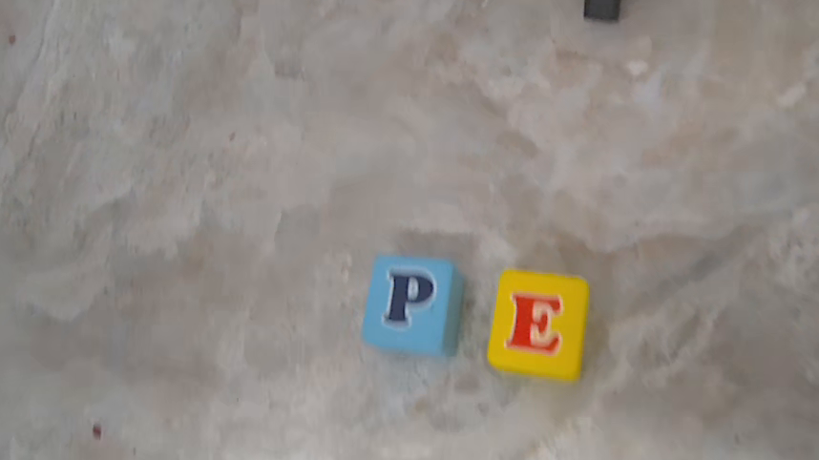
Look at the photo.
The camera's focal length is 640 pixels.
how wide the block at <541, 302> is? approx. 3.0 centimeters
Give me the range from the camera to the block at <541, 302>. approx. 20.9 centimeters
